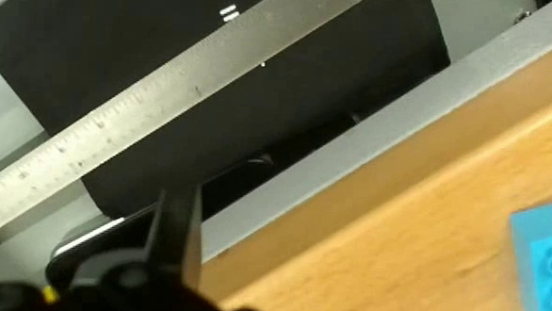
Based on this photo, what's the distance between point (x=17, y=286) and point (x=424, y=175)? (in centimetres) Looks like 17.1 cm.
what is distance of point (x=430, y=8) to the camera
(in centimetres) Roughly 33.6 cm from the viewpoint.
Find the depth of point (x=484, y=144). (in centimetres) Somewhere near 24.4 cm.
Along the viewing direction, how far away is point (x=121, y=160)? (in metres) Around 0.357 m.
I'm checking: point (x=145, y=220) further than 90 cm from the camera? No.
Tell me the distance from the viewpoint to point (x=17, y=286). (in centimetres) It's about 10.8 cm away.
